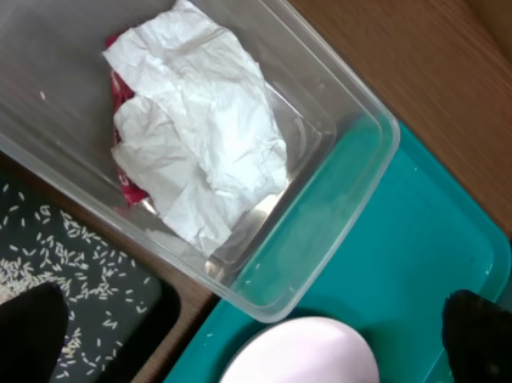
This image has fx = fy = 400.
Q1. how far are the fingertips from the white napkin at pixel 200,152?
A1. 0.218 metres

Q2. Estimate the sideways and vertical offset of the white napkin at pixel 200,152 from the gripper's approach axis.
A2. 0.044 metres left and 0.053 metres down

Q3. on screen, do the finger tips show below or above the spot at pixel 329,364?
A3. above

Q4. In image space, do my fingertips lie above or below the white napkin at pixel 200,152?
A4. below

